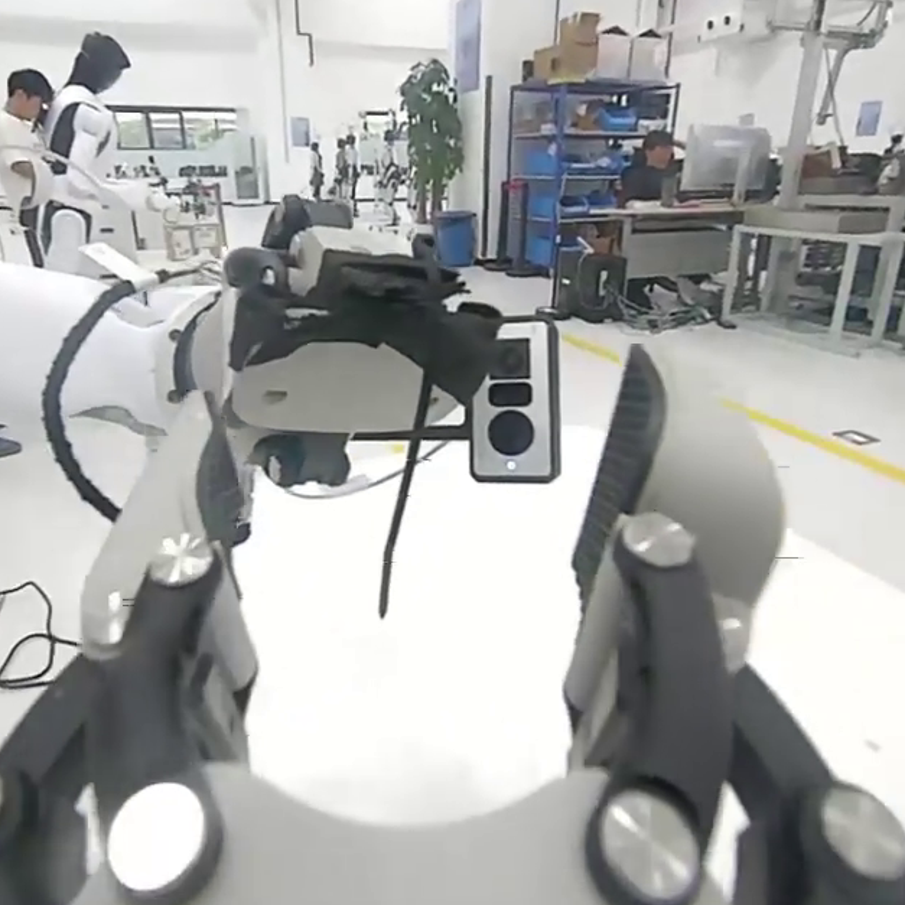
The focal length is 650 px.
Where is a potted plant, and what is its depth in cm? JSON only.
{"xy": [433, 126], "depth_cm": 557.8}
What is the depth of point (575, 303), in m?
4.276
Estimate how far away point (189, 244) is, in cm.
299.2
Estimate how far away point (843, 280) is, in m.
3.474
